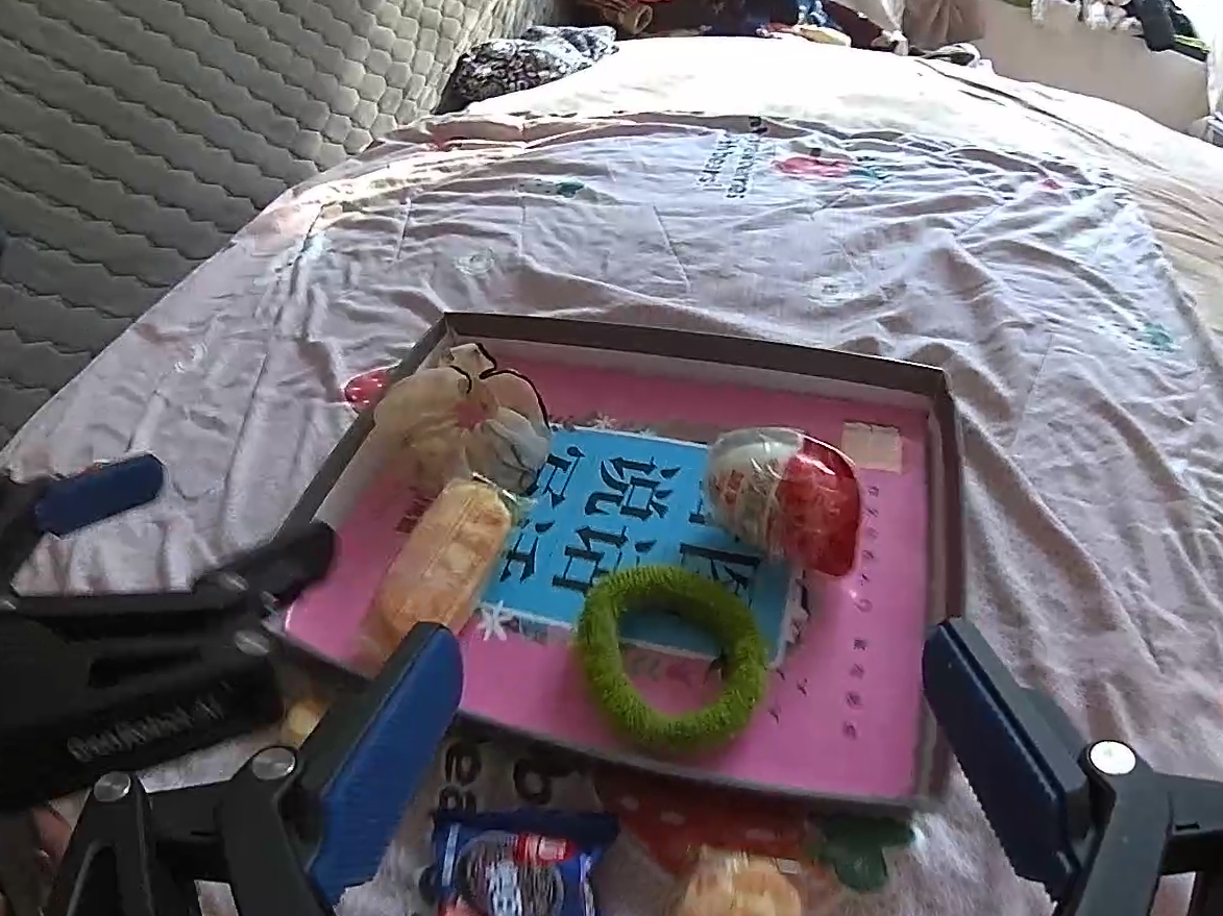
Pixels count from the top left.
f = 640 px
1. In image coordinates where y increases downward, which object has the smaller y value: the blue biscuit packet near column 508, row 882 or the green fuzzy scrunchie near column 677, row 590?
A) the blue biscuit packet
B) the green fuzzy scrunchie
B
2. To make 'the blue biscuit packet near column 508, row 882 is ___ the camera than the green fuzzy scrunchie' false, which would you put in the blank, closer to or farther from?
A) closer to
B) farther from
B
